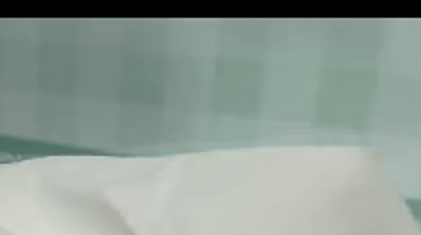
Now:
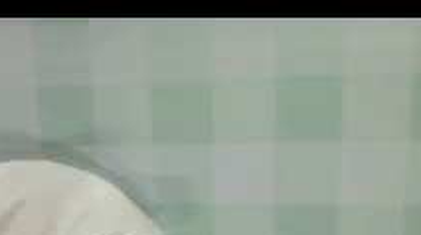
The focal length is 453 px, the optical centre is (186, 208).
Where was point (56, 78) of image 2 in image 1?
out of view
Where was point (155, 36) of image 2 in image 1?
out of view
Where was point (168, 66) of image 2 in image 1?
out of view
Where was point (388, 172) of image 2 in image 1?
out of view
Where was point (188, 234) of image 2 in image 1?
out of view
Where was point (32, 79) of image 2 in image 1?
out of view
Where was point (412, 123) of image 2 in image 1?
out of view
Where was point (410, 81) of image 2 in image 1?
out of view
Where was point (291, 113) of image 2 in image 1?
out of view
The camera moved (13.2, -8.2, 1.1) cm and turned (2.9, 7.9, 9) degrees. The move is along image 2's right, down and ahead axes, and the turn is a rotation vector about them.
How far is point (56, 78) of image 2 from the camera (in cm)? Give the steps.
In image 1: out of view, so can't triangulate
Estimated depth ≈ 30.7 cm
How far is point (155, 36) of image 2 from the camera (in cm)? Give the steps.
In image 1: out of view, so can't triangulate
Estimated depth ≈ 29.2 cm
